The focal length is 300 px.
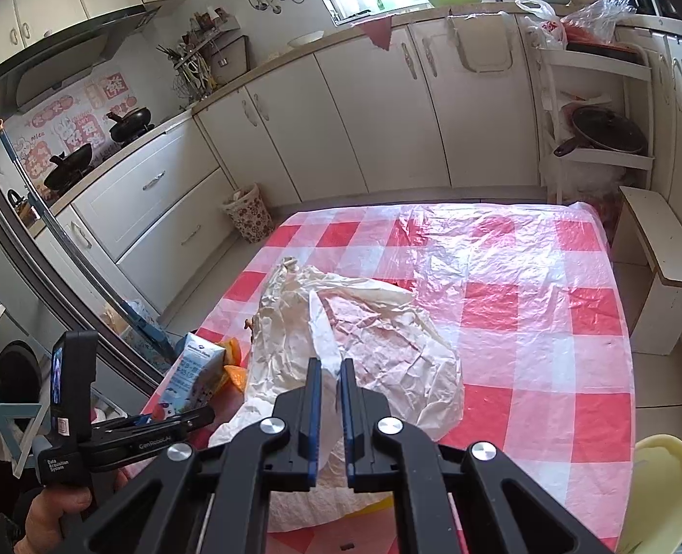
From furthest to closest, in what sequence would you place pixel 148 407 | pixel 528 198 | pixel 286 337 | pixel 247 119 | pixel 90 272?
1. pixel 247 119
2. pixel 528 198
3. pixel 90 272
4. pixel 148 407
5. pixel 286 337

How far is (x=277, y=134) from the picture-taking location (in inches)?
48.36

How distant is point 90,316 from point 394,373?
0.643 metres

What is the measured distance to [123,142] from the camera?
118.1 centimetres

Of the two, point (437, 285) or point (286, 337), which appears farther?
point (437, 285)

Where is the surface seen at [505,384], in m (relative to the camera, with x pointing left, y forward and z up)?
(-0.131, 0.201, -0.083)

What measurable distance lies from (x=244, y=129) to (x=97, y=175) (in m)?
0.714

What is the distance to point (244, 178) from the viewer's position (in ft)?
4.857

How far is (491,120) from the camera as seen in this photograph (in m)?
0.842

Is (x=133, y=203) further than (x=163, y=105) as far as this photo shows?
No

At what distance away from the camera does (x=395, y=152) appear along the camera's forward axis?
1103 millimetres

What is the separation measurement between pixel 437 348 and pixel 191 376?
218 millimetres

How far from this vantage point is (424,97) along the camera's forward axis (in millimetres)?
890

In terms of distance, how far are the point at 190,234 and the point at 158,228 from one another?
0.610ft

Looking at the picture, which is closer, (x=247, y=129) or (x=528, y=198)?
(x=528, y=198)

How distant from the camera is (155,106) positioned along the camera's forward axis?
1.494 metres

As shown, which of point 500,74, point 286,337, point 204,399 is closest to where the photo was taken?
point 286,337

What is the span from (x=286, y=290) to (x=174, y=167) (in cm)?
140.0

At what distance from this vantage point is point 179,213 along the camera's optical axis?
1257mm

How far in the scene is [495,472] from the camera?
5.3cm

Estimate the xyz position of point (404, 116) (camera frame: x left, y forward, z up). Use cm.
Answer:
(-23.7, 97.6, 59.5)

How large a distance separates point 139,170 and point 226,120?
0.481m

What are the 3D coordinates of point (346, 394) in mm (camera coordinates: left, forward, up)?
(-2, 93, -38)
